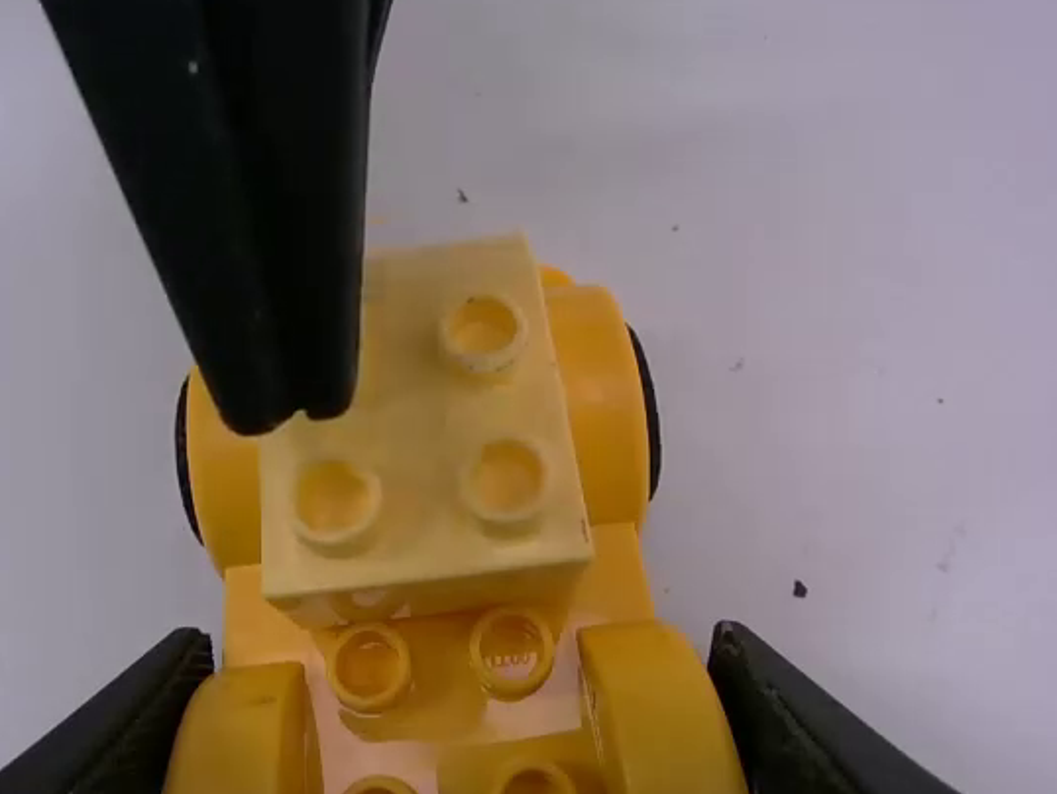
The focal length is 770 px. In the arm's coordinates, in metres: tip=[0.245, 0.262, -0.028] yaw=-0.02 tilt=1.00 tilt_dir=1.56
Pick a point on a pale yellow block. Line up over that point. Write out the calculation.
Pale yellow block: pixel (411, 472)
Spot straight below the gripper: (457, 672)
Gap right in the image ≈ -0.003 m
Gap up in the image ≈ 0.014 m
Image right, in the arm's axes = (cos(yaw), sin(yaw)) = (cos(-0.02), sin(-0.02)) = (1.000, -0.020)
Image up, in the arm's axes = (-sin(yaw), cos(yaw)) = (0.020, 1.000)
Move = gap right × image right + gap up × image up = -0.003 × (1.000, -0.020) + 0.014 × (0.020, 1.000) = (-0.003, 0.014) m
Goal = tip + move = (0.245, 0.262) + (-0.003, 0.014) = (0.242, 0.276) m
Distance to move = √((-0.003)² + 0.014²) = 0.014 m
Lined up already (within 0.02 m)? 0.014 < 0.02, so yes
